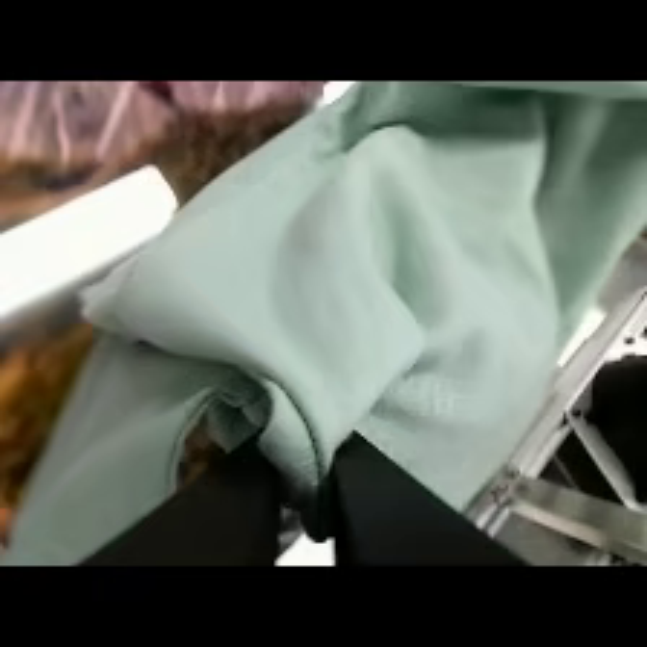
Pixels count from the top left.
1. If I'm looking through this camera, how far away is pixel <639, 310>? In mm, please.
744 millimeters.
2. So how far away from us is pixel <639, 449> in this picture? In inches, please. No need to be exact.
25 inches.
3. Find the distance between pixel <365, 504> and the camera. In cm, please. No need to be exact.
13 centimeters.
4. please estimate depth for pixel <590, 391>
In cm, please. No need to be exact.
67 centimeters.
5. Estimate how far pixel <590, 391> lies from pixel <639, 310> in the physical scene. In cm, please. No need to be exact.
14 centimeters.
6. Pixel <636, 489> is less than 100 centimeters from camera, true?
Yep.
